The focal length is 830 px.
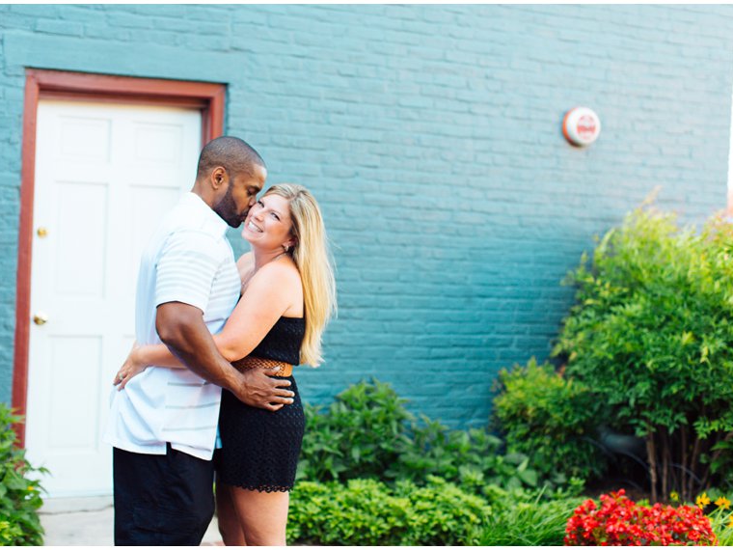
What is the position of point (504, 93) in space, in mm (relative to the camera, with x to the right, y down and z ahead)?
(979, -1286, 5869)

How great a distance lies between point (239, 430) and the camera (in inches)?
105

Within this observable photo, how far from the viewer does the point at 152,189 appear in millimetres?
5186

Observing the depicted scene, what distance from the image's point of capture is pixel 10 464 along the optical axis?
424 centimetres

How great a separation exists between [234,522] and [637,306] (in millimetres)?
3102

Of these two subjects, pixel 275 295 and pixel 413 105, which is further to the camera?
pixel 413 105

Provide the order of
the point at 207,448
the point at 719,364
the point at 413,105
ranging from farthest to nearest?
1. the point at 413,105
2. the point at 719,364
3. the point at 207,448

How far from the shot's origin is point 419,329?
18.6ft

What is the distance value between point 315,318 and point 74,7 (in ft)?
10.0

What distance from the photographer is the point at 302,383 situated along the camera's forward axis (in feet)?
17.6

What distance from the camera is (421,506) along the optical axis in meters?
4.50

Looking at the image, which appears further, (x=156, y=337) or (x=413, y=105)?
(x=413, y=105)

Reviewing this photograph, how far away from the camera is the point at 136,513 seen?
2563 mm

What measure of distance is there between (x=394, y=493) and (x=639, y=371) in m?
1.64

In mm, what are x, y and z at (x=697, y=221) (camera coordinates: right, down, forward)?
(2580, -417, 6479)

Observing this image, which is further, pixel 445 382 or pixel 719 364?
pixel 445 382

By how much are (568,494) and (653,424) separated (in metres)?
0.68

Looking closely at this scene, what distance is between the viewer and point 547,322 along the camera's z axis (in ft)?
19.8

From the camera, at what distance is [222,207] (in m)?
2.79

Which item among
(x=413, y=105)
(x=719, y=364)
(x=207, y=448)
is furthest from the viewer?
(x=413, y=105)

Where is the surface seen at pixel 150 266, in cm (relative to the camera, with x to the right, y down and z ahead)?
(-69, -3, 263)

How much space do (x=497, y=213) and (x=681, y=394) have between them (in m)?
1.77

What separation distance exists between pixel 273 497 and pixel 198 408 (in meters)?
0.38
